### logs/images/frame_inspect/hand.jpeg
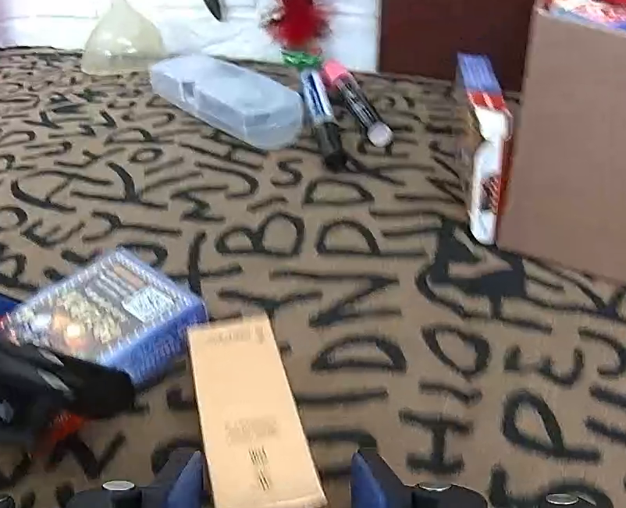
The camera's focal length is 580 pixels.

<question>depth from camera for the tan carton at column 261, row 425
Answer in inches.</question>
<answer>6.4 inches</answer>
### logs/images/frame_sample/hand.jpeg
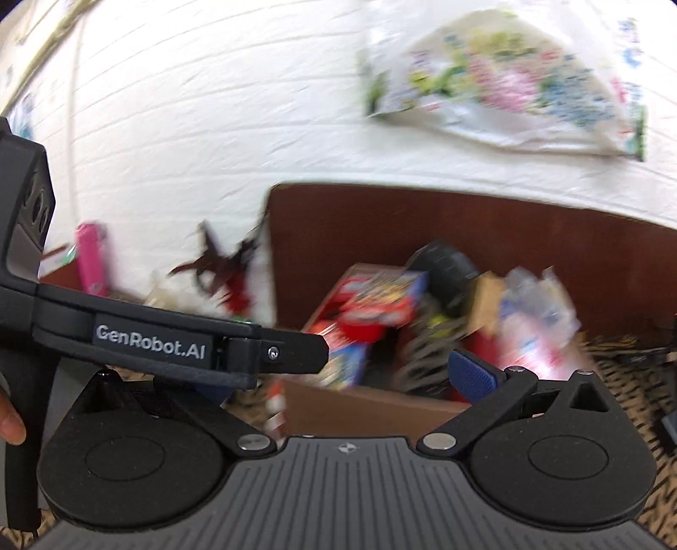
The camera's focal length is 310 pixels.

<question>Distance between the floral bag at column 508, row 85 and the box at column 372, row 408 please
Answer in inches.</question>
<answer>16.4 inches</answer>
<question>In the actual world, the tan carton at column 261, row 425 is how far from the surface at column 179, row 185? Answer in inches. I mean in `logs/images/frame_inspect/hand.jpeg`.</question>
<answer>7.8 inches</answer>
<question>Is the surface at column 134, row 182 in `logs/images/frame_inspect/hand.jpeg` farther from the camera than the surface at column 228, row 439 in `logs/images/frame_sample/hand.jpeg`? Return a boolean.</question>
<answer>True</answer>
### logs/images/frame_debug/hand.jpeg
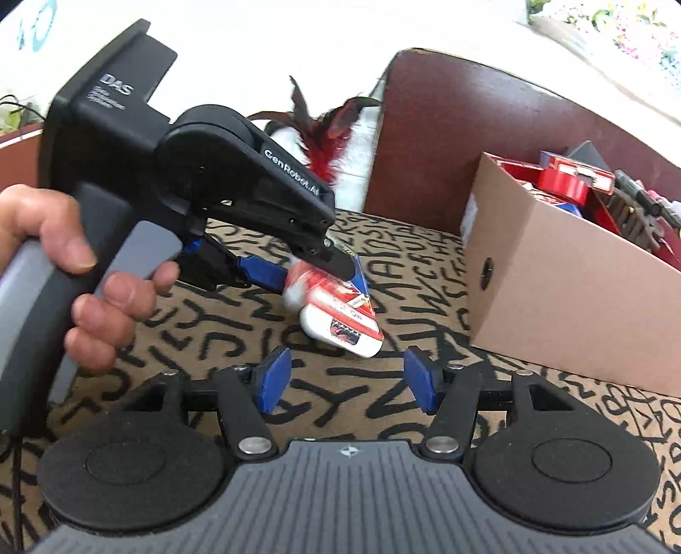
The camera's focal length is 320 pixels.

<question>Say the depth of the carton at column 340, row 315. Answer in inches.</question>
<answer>7.5 inches</answer>
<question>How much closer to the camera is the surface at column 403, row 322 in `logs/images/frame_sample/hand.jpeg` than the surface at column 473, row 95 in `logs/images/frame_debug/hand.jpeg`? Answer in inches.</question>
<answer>3.1 inches</answer>
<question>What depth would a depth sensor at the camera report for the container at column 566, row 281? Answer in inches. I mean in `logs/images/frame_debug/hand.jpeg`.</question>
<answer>7.5 inches</answer>
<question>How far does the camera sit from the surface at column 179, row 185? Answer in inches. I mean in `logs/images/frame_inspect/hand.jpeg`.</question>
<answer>13.0 inches</answer>
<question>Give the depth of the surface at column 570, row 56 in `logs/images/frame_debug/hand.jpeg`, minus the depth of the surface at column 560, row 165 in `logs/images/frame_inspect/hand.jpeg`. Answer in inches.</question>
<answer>2.3 inches</answer>
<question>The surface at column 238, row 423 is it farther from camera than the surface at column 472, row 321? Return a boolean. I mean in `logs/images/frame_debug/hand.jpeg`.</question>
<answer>False</answer>
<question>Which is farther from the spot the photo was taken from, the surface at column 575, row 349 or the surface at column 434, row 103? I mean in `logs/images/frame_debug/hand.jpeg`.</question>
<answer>The surface at column 434, row 103</answer>
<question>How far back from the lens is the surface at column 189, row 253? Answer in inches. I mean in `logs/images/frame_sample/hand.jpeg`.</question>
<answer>22.5 inches</answer>
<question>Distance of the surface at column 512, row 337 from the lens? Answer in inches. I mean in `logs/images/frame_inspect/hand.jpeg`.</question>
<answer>8.9 inches</answer>
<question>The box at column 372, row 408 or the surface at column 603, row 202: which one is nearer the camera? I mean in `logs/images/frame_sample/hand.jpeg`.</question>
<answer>The box at column 372, row 408</answer>
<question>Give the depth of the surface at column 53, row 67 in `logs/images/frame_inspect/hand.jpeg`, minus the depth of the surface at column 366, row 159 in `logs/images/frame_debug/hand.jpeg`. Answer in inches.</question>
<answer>3.6 inches</answer>
